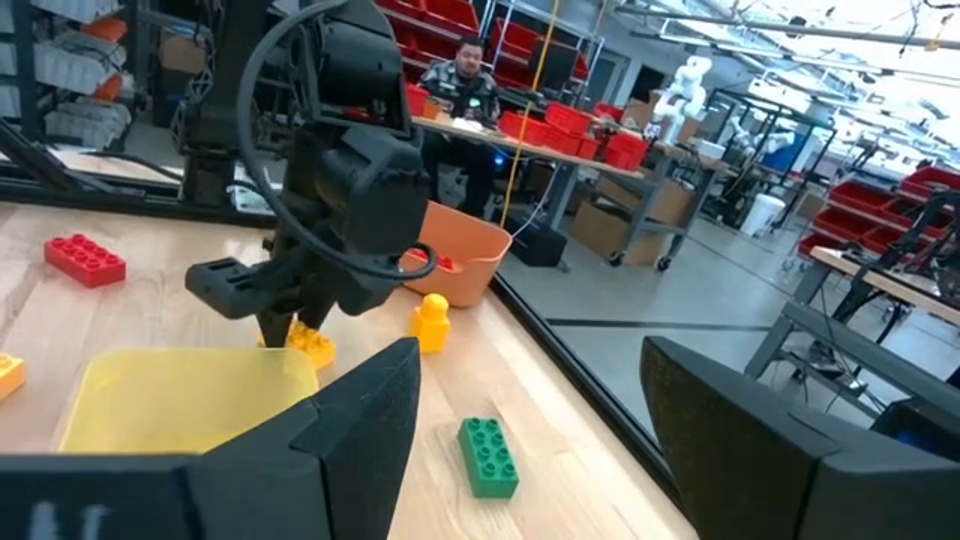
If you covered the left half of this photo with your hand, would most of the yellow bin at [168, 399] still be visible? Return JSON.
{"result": "no"}
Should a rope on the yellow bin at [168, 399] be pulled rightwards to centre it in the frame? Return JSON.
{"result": "yes"}
